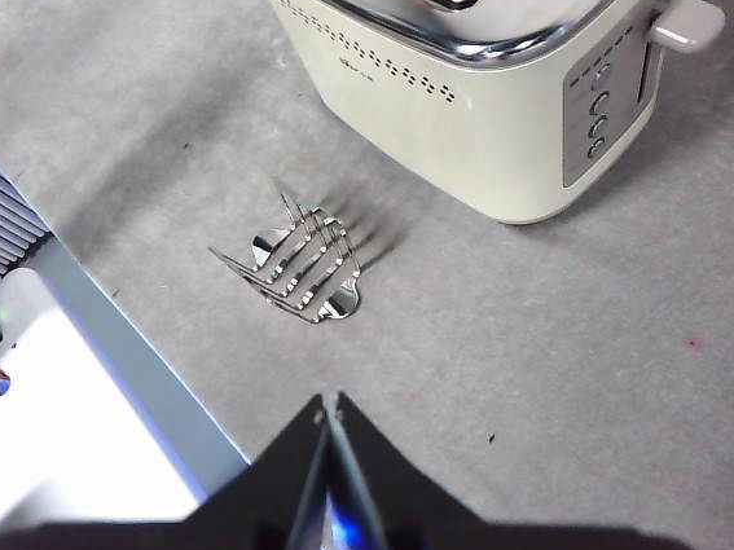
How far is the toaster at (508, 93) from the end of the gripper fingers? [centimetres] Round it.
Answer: About 22 cm.
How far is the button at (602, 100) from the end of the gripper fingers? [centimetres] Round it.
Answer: About 28 cm.
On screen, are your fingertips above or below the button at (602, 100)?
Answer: Below.
